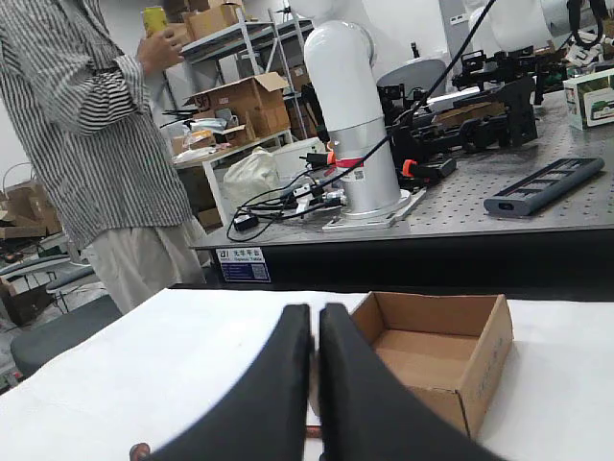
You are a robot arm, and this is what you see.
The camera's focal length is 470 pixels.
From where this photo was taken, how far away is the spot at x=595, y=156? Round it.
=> 0.80 m
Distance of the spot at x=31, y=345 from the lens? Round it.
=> 1.56 m
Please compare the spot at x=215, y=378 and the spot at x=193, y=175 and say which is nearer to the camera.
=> The spot at x=215, y=378
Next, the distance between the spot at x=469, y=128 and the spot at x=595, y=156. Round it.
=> 0.29 m
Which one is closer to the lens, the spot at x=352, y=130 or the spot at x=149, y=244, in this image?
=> The spot at x=352, y=130
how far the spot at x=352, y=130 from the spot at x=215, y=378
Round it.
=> 0.42 m
